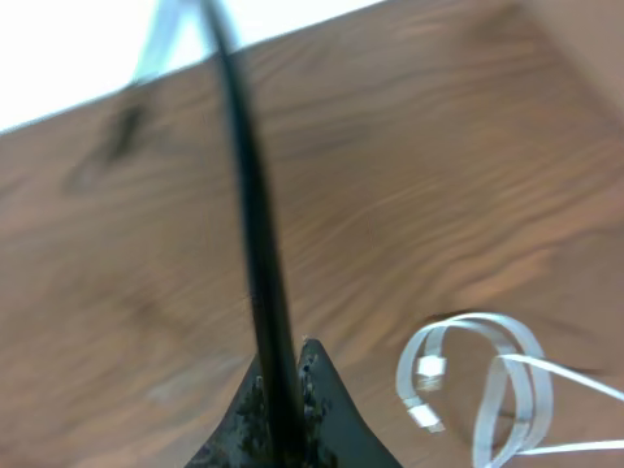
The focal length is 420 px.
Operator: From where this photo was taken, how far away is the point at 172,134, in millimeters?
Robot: Roughly 421 millimeters
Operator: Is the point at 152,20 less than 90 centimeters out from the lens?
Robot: Yes
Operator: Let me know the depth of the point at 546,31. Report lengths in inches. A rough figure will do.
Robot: Roughly 20 inches
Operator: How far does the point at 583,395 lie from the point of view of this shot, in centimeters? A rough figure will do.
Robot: Roughly 37 centimeters
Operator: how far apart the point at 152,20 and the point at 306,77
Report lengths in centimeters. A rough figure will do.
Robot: Roughly 16 centimeters
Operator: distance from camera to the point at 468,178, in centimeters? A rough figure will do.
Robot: Roughly 43 centimeters
